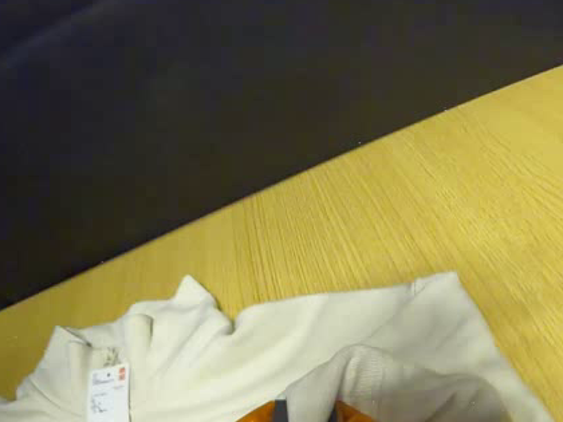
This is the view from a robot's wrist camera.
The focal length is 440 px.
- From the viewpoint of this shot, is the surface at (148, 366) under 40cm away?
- yes
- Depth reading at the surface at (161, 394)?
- roughly 25.3cm
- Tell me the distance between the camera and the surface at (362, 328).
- roughly 23.7cm
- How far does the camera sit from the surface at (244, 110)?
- roughly 34.3cm
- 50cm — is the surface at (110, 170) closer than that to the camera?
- yes
